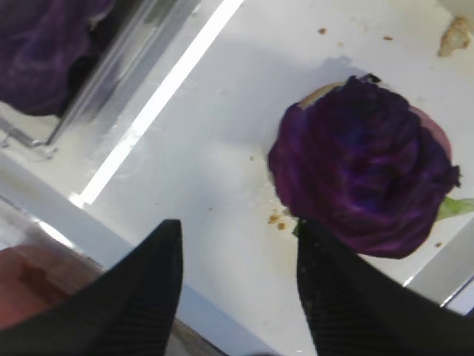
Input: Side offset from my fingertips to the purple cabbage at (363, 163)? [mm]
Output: Right by 60 mm.
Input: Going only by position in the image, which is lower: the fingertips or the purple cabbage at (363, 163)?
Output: The fingertips.
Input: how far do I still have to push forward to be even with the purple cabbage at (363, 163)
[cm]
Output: Roughly 5.9 cm.
